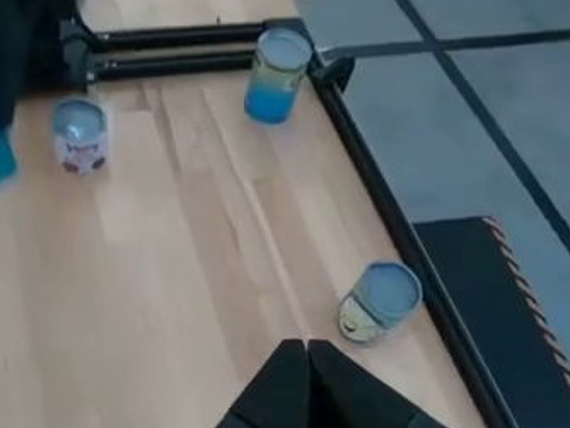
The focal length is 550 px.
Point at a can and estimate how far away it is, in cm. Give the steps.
Location: (284, 50)
Edge pixels: (260, 119), (290, 30)
Span in the image = sqrt((290 - 260)**2 + (119 - 30)**2) = 94 px
Actual span ~ 11.5 cm
Distance = focal length * actual span / span in the image = 550 * 11.5 / 94 = 67.3 cm
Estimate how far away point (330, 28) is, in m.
2.204
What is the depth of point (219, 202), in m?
0.667
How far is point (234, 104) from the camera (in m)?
0.752
